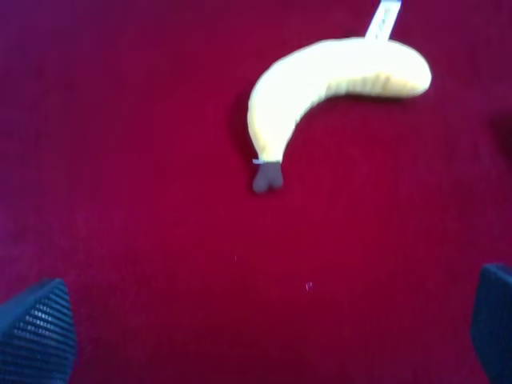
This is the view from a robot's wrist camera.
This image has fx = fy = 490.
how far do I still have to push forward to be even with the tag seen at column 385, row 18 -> 37.0 centimetres
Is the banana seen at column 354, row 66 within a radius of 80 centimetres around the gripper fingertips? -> yes
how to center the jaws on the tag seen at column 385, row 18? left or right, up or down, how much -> right: 11.5 centimetres; up: 4.1 centimetres
